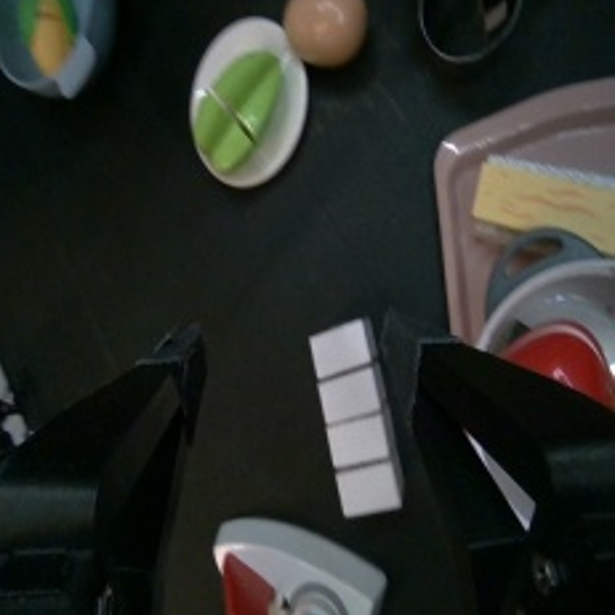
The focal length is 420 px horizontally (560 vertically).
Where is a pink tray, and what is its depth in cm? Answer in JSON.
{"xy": [531, 142], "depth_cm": 27.5}
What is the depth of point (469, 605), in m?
0.100
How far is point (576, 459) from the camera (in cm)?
7.2
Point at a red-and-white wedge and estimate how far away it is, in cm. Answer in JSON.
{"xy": [307, 589], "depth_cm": 28.7}
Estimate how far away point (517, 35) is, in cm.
28.3
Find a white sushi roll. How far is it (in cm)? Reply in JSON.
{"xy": [360, 424], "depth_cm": 27.2}
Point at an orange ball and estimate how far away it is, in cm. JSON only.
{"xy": [328, 19], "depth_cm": 30.2}
